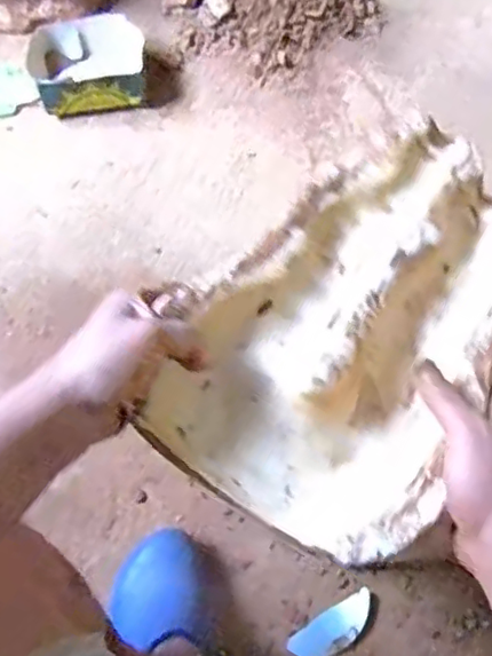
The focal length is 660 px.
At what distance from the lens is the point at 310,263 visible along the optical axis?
52.2cm

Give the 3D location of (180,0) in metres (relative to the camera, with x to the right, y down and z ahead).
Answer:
(-0.129, -0.688, 1.435)

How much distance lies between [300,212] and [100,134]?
0.846m

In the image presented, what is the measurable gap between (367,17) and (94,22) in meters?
0.543

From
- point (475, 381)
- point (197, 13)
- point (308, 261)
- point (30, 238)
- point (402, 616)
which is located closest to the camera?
point (475, 381)

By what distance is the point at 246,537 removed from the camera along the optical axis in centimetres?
88.2

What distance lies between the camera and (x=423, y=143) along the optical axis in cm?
55.0

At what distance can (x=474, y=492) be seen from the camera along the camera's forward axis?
394 mm

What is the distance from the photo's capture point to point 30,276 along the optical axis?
1.103 m

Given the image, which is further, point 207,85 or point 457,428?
point 207,85

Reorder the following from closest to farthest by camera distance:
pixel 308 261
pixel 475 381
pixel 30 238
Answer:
pixel 475 381 < pixel 308 261 < pixel 30 238

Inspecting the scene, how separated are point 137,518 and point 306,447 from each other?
504 mm

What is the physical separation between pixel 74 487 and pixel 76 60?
865mm

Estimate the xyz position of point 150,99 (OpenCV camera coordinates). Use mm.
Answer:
(-173, -433, 1296)

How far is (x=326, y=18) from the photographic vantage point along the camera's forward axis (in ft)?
4.389

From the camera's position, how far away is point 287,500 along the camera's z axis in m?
0.448

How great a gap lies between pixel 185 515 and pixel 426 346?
50.8cm

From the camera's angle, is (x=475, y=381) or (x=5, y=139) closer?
(x=475, y=381)

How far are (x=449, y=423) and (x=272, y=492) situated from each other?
0.427ft

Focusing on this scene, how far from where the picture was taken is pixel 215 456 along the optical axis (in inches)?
18.51

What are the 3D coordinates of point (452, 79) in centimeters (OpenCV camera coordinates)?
(43.1, -51.3, 132.3)

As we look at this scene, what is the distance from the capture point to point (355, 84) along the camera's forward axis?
129.3 centimetres
